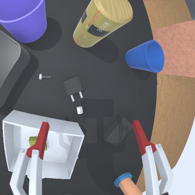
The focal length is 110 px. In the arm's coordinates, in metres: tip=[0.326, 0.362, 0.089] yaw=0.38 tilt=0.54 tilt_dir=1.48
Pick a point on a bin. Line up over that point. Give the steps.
Bin: pixel (56, 144)
Spot straight below the gripper: (74, 101)
Offset right in the picture ≈ -0.051 m
Offset up in the picture ≈ -0.103 m
Picture right, in the arm's axes = (cos(yaw), sin(yaw)) = (cos(0.38), sin(0.38)) = (0.929, 0.371)
Picture up, in the arm's axes = (-sin(yaw), cos(yaw)) = (-0.371, 0.929)
Move = offset right × picture right + offset up × picture up = -0.051 × (0.929, 0.371) + (-0.103) × (-0.371, 0.929) = (-0.009, -0.115) m
Goal = tip + move = (0.326, 0.362) + (-0.009, -0.115) = (0.317, 0.247) m
Length of the move = √((-0.009)² + (-0.115)²) = 0.115 m
Lined up before moving (within 0.02 m)? 0.115 ≥ 0.02, so no
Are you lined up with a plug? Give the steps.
Plug: pixel (80, 116)
Spot straight below the gripper: (74, 101)
Offset right in the picture ≈ 0.012 m
Offset up in the picture ≈ -0.030 m
Picture right, in the arm's axes = (cos(yaw), sin(yaw)) = (cos(0.38), sin(0.38)) = (0.929, 0.371)
Picture up, in the arm's axes = (-sin(yaw), cos(yaw)) = (-0.371, 0.929)
Move = offset right × picture right + offset up × picture up = 0.012 × (0.929, 0.371) + (-0.030) × (-0.371, 0.929) = (0.022, -0.023) m
Goal = tip + move = (0.326, 0.362) + (0.022, -0.023) = (0.348, 0.339) m
Length of the move = √(0.022² + (-0.023)²) = 0.032 m
Lined up (within 0.02 m)? 0.032 ≥ 0.02, so no
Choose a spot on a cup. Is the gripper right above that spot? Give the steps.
Cup: pixel (140, 58)
Spot straight below the gripper: (74, 101)
Offset right in the picture ≈ 0.125 m
Offset up in the picture ≈ 0.099 m
Picture right, in the arm's axes = (cos(yaw), sin(yaw)) = (cos(0.38), sin(0.38)) = (0.929, 0.371)
Picture up, in the arm's axes = (-sin(yaw), cos(yaw)) = (-0.371, 0.929)
Move = offset right × picture right + offset up × picture up = 0.125 × (0.929, 0.371) + 0.099 × (-0.371, 0.929) = (0.079, 0.138) m
Goal = tip + move = (0.326, 0.362) + (0.079, 0.138) = (0.405, 0.500) m
Length of the move = √(0.079² + 0.138²) = 0.159 m
Lined up (within 0.02 m)? 0.159 ≥ 0.02, so no
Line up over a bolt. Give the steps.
Bolt: pixel (43, 77)
Spot straight below the gripper: (74, 101)
Offset right in the picture ≈ -0.062 m
Offset up in the picture ≈ 0.057 m
Picture right, in the arm's axes = (cos(yaw), sin(yaw)) = (cos(0.38), sin(0.38)) = (0.929, 0.371)
Picture up, in the arm's axes = (-sin(yaw), cos(yaw)) = (-0.371, 0.929)
Move = offset right × picture right + offset up × picture up = -0.062 × (0.929, 0.371) + 0.057 × (-0.371, 0.929) = (-0.079, 0.030) m
Goal = tip + move = (0.326, 0.362) + (-0.079, 0.030) = (0.247, 0.392) m
Length of the move = √((-0.079)² + 0.030²) = 0.085 m
Lined up before moving (within 0.02 m)? 0.085 ≥ 0.02, so no
